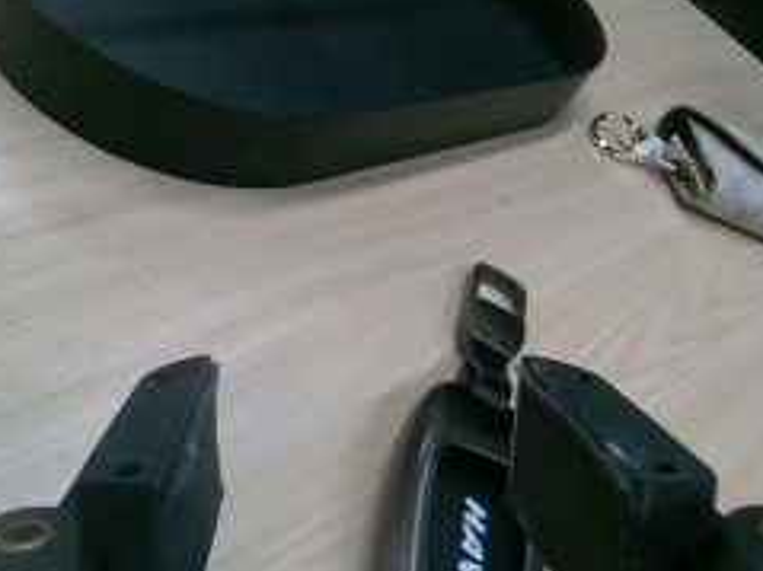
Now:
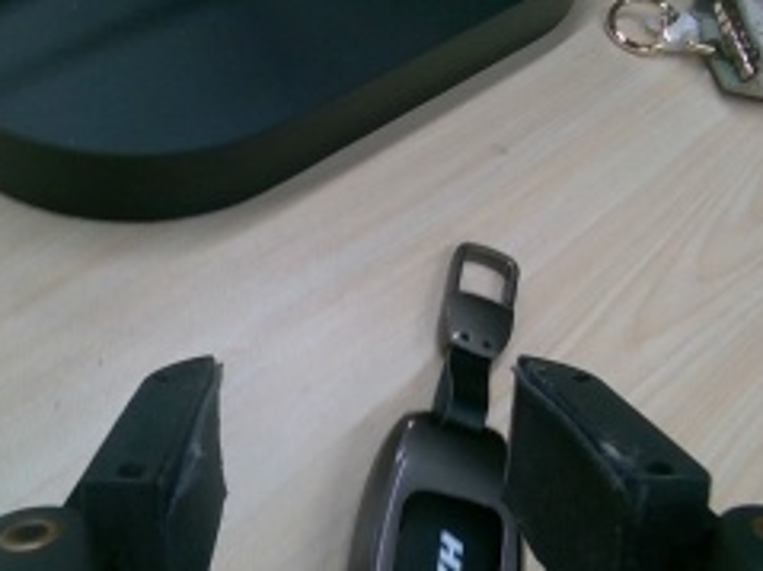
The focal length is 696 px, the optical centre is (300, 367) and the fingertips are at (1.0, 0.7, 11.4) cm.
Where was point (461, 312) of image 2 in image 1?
[481, 315]
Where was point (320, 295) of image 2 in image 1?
[352, 278]
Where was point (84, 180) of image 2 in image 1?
[135, 120]
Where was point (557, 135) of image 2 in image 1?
[552, 202]
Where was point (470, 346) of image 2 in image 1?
[491, 342]
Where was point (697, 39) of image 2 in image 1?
[662, 156]
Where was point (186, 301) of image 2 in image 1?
[229, 255]
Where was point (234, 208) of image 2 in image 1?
[275, 190]
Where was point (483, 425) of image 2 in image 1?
[506, 406]
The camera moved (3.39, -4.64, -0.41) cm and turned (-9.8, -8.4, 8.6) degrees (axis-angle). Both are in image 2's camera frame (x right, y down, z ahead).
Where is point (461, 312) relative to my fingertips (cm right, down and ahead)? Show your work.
In image 1: (481, 315)
Lens distortion: small
Corrected for the turn = (481, 315) rotated by (9.8, 8.4, -8.6) degrees = (583, 150)
Shift in y = 150 − 312 = -162 px
Pixels from centre = 150 − 367 = -217 px
Depth = (focal length × move down − pixels from centre × move ahead) / shift = (696 × (-4.64) − (-217) × (-0.41)) / (-162) = (-3229.44 − 88.97) / (-162) = -3318.41 / (-162) = 20.5 cm
Right of the camera = (x − centre x) × depth / focal length = (461 − 300) × 20.5 / 696 = 4.7 cm
Down from the camera = (y − centre y) × depth / focal length = (312 − 367) × 20.5 / 696 = -1.6 cm
Offset = (right, down, depth) − fingertips = (4.7, -1.6, 20.5) − (1.0, 0.7, 11.4) = (3.7, -2.3, 9.1) cm
Between the fingers? no
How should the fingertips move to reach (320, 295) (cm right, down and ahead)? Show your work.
In image 1: (352, 278)
Lens distortion: small
Corrected for the turn = (352, 278) rotated by (9.8, 8.4, -8.6) degrees = (436, 135)
Shift in y = 135 − 295 = -160 px
Pixels from centre = 135 − 367 = -232 px
Depth = (focal length × move down − pixels from centre × move ahead) / shift = (696 × (-4.64) − (-232) × (-0.41)) / (-160) = (-3229.44 − 95.12) / (-160) = -3324.56 / (-160) = 20.8 cm
Right of the camera = (x − centre x) × depth / focal length = (320 − 300) × 20.8 / 696 = 0.6 cm
Down from the camera = (y − centre y) × depth / focal length = (295 − 367) × 20.8 / 696 = -2.2 cm
Offset = (right, down, depth) − fingertips = (0.6, -2.2, 20.8) − (1.0, 0.7, 11.4) = (-0.4, -2.9, 9.4) cm
Between the fingers? no
